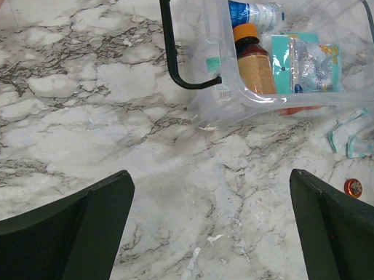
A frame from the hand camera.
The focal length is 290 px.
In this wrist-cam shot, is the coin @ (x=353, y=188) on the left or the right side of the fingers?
Right
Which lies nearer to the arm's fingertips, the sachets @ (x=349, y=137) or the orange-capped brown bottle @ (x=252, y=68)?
The orange-capped brown bottle
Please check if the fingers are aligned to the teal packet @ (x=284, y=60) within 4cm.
No
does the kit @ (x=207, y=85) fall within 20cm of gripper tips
Yes
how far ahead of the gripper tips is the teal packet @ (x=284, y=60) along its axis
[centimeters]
19.8cm
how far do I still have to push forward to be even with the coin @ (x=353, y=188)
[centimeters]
10.9cm
